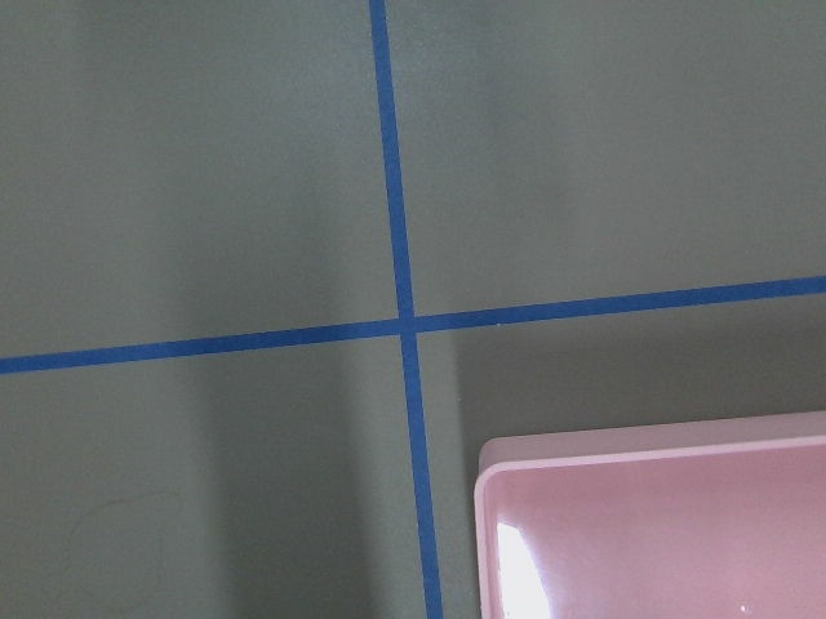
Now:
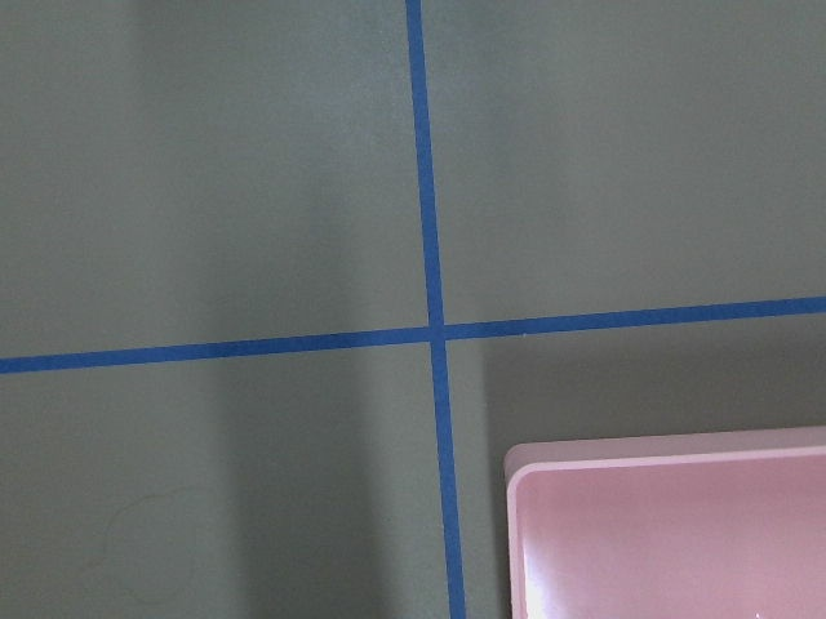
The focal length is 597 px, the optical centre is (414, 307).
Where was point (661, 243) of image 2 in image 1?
[638, 226]
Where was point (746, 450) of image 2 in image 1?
[725, 444]
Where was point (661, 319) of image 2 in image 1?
[639, 305]
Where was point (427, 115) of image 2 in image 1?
[392, 97]
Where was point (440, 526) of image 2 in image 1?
[415, 525]
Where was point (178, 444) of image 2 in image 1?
[141, 447]
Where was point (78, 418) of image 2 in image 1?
[35, 422]
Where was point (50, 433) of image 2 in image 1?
[8, 439]
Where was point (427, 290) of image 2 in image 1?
[396, 281]
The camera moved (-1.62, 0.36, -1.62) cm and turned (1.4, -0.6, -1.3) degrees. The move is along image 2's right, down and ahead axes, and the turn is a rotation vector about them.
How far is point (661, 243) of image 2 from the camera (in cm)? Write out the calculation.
Same point in image 1: (638, 226)
Lens distortion: small
Corrected for the turn = (638, 226) rotated by (-1.4, 0.6, 1.3) degrees = (646, 246)
Parallax in x = 646 - 661 = -15 px
Pixels from centre = 646 - 414 = 232 px
Depth = (focal length · move right - pixels from centre · move ahead) / parallax = (597 · (-1.62) - 232 · (-1.62)) / (-15) = (-967.14 - (-375.84)) / (-15) = -591.3 / (-15) = 39.4 cm
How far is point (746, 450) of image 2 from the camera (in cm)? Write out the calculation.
Same point in image 1: (725, 444)
Lens distortion: small
Corrected for the turn = (725, 444) rotated by (-1.4, 0.6, 1.3) degrees = (732, 467)
Parallax in y = 467 - 450 = 17 px
Pixels from centre = 467 - 307 = 160 px
Depth = (focal length · move down - pixels from centre · move ahead) / parallax = (597 · 0.36 - 160 · (-1.62)) / 17 = (214.92 - (-259.2)) / 17 = 474.12 / 17 = 27.9 cm
